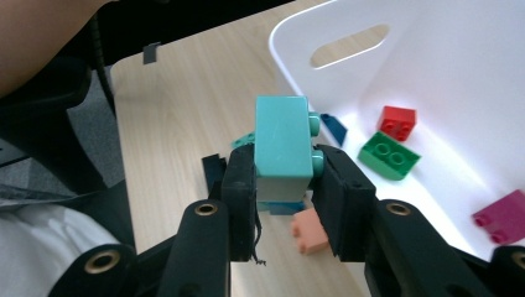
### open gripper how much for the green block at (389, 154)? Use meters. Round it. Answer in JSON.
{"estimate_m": 0.05}

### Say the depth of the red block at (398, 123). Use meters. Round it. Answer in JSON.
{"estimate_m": 0.28}

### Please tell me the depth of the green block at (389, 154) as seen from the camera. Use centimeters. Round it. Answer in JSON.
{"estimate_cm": 27}

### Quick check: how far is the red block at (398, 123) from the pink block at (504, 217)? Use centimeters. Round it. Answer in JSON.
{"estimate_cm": 12}

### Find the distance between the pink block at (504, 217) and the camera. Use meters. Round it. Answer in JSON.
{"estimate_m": 0.22}

